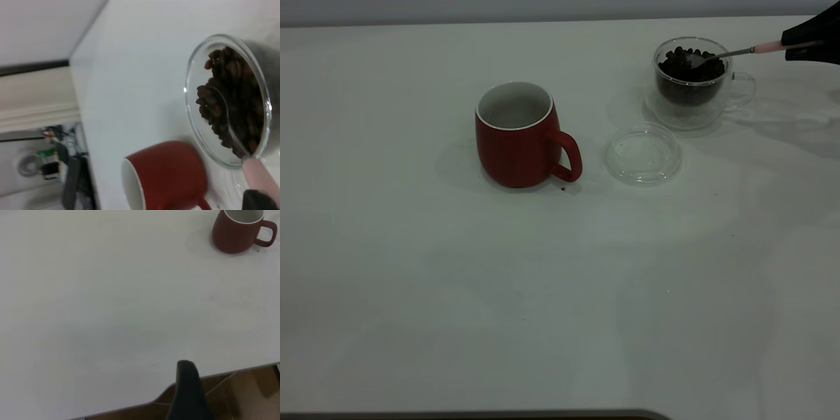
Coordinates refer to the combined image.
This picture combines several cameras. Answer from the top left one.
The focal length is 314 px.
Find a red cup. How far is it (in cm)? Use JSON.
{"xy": [166, 185], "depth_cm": 35.6}
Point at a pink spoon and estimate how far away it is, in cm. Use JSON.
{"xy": [267, 185], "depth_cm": 12.8}
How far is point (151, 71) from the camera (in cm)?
46.6
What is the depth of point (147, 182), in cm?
35.1
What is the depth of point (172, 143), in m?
0.398
